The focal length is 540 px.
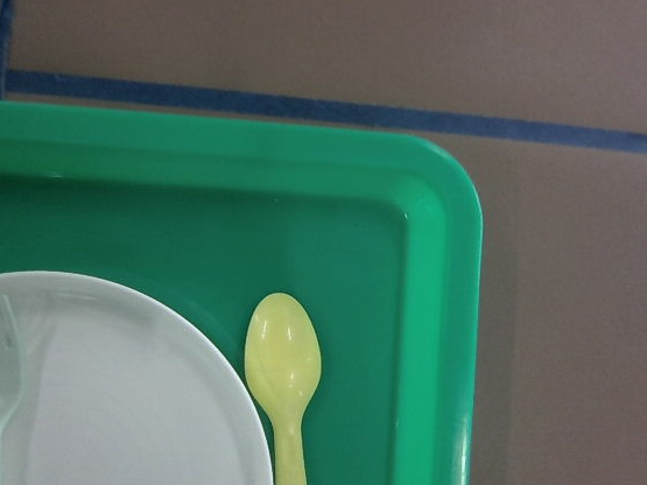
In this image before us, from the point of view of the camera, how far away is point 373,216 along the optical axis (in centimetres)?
24.5

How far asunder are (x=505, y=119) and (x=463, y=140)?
0.023 meters

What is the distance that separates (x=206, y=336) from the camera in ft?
0.789

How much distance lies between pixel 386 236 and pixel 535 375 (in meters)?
0.097

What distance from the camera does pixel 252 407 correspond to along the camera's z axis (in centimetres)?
22.0

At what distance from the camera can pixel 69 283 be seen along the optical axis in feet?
0.725

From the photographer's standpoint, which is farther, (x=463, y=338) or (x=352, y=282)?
(x=352, y=282)

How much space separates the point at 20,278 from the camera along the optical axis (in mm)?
217

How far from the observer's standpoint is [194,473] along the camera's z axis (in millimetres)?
231

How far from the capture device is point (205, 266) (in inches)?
9.43

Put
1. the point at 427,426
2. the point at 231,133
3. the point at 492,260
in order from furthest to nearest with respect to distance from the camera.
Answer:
the point at 492,260
the point at 427,426
the point at 231,133

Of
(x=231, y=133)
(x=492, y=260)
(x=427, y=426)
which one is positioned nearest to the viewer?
(x=231, y=133)

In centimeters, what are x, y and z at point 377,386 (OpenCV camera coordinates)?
(2.4, 6.5, 24.6)

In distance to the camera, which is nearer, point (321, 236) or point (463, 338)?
point (463, 338)

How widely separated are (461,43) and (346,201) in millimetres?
91

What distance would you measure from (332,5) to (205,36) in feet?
0.193

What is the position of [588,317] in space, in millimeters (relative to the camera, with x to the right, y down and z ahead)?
(126, 36, 256)

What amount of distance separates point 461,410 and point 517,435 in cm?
5.4

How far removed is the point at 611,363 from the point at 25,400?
0.264m

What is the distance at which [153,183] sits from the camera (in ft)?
0.775

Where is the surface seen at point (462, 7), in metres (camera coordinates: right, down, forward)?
(0.064, -0.109, 0.248)

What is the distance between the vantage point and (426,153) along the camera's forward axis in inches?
8.52

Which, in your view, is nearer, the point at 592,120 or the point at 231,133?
the point at 231,133
